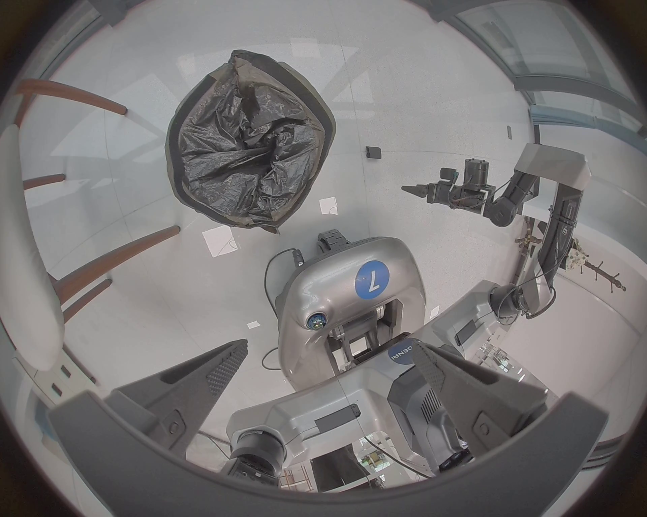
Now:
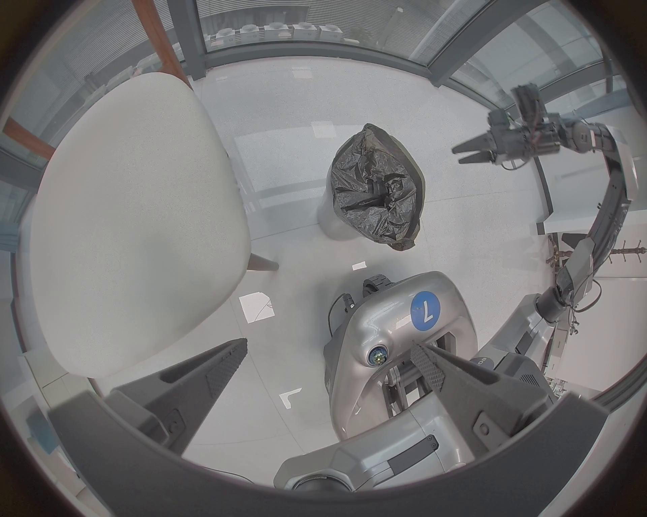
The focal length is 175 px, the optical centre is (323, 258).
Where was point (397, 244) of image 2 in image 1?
[271, 225]
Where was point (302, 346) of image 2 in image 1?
[216, 305]
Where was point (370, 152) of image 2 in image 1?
[249, 90]
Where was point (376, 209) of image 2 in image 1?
[241, 176]
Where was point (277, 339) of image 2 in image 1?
[191, 299]
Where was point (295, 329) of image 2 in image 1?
[206, 290]
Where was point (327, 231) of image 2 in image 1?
hidden
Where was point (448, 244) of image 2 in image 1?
[396, 206]
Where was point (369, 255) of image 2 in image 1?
hidden
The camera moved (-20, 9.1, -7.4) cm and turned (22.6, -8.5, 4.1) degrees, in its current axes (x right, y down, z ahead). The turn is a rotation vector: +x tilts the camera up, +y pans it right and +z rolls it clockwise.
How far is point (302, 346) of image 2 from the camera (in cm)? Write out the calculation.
Same point in image 1: (216, 305)
Lens distortion: too large to triangulate
Depth ~ 53.9 cm
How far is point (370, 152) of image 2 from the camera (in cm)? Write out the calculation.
Same point in image 1: (249, 90)
Lens distortion: too large to triangulate
Depth ~ 36.1 cm
